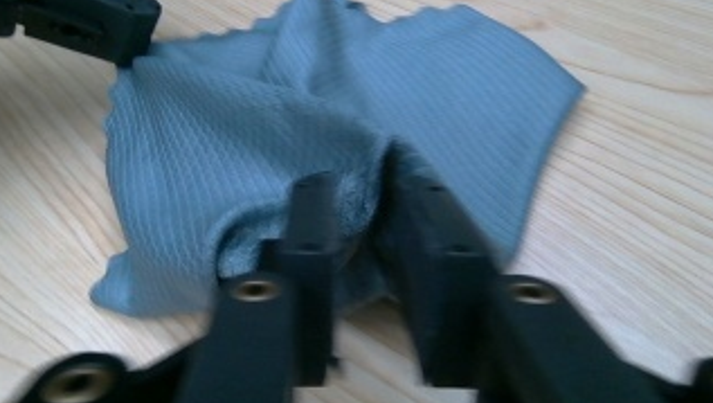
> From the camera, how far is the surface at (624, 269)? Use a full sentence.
The surface at (624, 269) is at a depth of 0.145 m.
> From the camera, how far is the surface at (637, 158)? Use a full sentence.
From the viewpoint of this photo, the surface at (637, 158) is 0.164 m away.
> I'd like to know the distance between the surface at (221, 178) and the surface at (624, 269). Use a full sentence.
The vector from the surface at (221, 178) to the surface at (624, 269) has a length of 0.117 m.
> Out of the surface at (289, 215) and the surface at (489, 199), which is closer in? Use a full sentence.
Comparing how far the surface at (289, 215) and the surface at (489, 199) are from the camera, the nearer is the surface at (289, 215).
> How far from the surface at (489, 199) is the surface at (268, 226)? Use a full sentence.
The estimated distance from the surface at (489, 199) to the surface at (268, 226) is 0.069 m.
